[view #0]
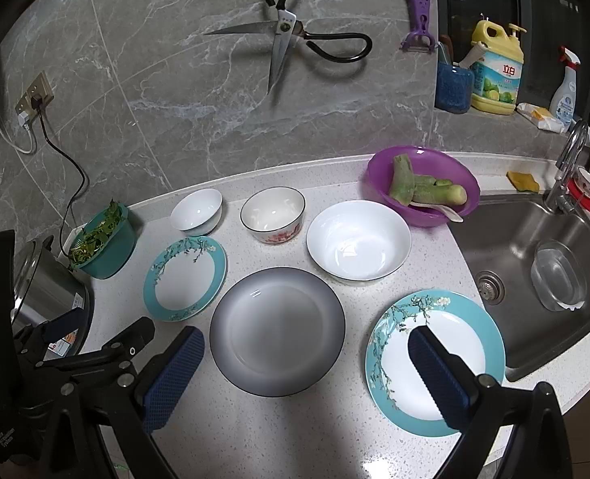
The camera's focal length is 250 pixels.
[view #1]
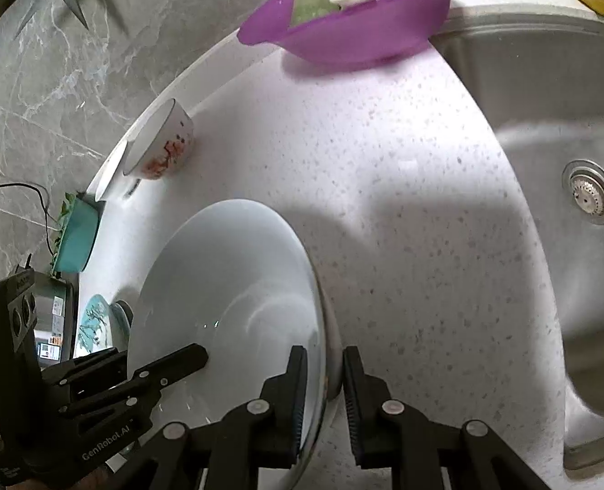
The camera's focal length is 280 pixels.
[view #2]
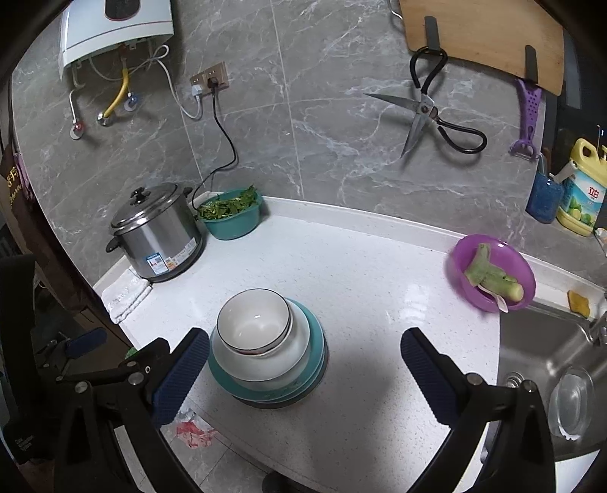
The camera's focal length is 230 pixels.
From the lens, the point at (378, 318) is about 42.4 cm away.
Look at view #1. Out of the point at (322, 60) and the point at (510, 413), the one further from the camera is the point at (322, 60).
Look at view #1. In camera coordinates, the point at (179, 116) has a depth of 28.7 cm.
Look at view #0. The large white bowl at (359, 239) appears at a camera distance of 42.1 cm.
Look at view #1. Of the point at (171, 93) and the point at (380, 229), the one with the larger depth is the point at (171, 93).
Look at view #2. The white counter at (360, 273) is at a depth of 51.5 cm.
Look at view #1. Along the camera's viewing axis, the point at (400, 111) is 17.6 cm out.
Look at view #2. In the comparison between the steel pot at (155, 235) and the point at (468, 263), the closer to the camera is the point at (468, 263).
